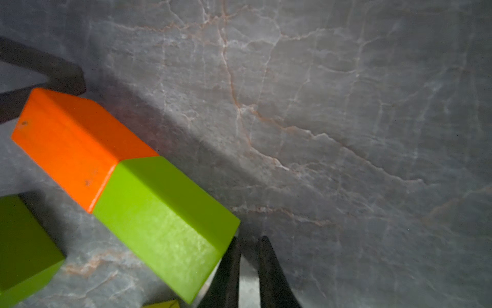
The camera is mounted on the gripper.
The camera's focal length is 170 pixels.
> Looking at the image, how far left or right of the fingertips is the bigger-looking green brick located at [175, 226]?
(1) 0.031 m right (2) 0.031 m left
(2) 0.031 m left
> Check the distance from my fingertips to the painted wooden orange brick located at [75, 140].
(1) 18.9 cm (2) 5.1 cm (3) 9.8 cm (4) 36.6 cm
(3) 9.8 cm
